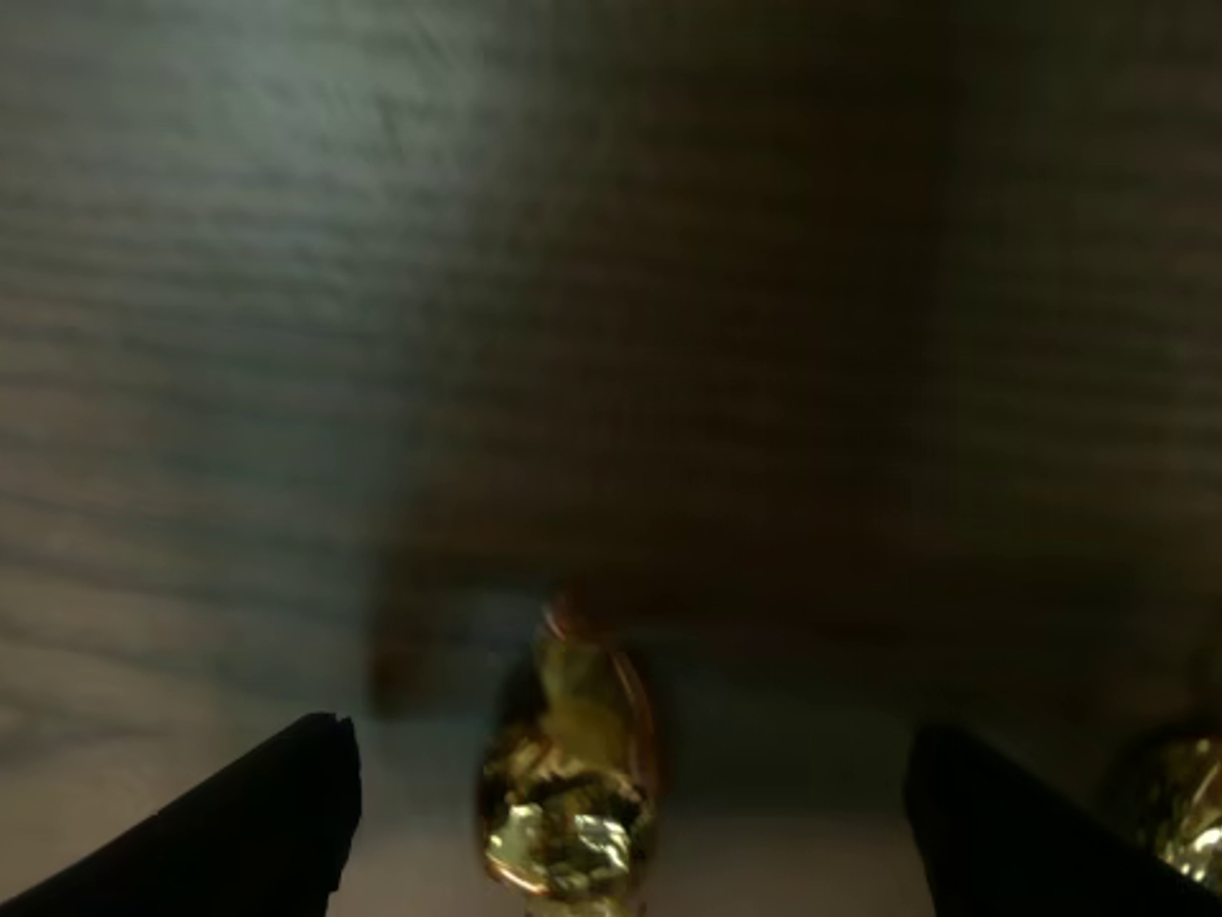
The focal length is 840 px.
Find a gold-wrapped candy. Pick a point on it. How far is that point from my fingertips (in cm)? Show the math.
Where the fingertips would meet: at (644, 723), depth ≈ 9.9 cm
Gold-wrapped candy: at (571, 762), depth ≈ 9.2 cm
Forward = object depth - fingertip depth = 9.2 - 9.9 = -0.7 cm
Right of the fingertips ≈ -0.8 cm
Down from the fingertips ≈ 0.2 cm
Straight-line distance = √(forward² + right² + down²) = √((-0.7)² + (-0.8)² + 0.2²) = 1.1 cm
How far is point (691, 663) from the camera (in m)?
0.100
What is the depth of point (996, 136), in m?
0.079
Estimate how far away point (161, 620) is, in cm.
9.7
